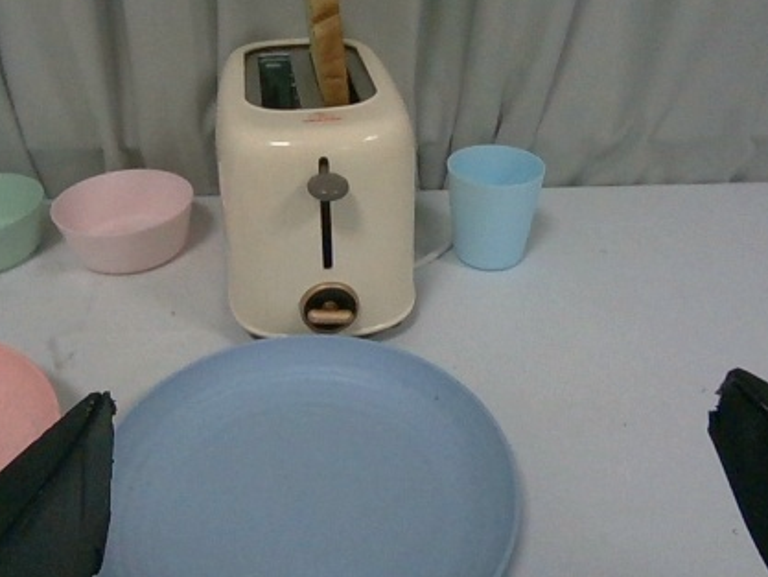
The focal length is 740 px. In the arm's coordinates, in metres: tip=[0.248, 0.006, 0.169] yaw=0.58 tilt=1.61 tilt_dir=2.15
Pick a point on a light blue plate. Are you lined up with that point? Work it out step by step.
Light blue plate: at (317, 498)
Going straight down, the gripper lands: below the image
Gap right in the image ≈ -0.020 m
Gap up in the image ≈ 0.214 m
Image right, in the arm's axes = (cos(yaw), sin(yaw)) = (cos(0.58), sin(0.58)) = (0.836, 0.548)
Image up, in the arm's axes = (-sin(yaw), cos(yaw)) = (-0.548, 0.836)
Move = gap right × image right + gap up × image up = -0.020 × (0.836, 0.548) + 0.214 × (-0.548, 0.836) = (-0.134, 0.168) m
Goal = tip + move = (0.248, 0.006) + (-0.134, 0.168) = (0.114, 0.174) m
Distance to move = √((-0.134)² + 0.168²) = 0.215 m
Lined up (within 0.02 m)? 0.215 ≥ 0.02, so no
